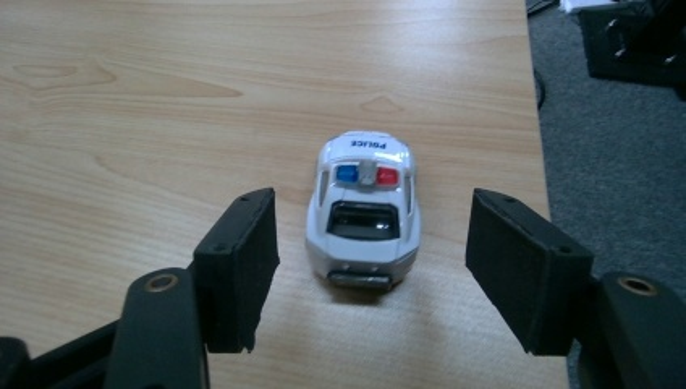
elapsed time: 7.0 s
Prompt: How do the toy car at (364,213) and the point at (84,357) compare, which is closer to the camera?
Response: point at (84,357)

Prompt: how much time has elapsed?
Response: 7.0 s

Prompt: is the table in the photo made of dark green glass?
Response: no, the table has a light wood-grain surface.

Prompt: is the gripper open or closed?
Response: it's open

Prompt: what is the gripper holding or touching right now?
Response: it isn't holding or touching anything.

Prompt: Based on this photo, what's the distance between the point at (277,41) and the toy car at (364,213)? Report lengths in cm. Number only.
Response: 13.7

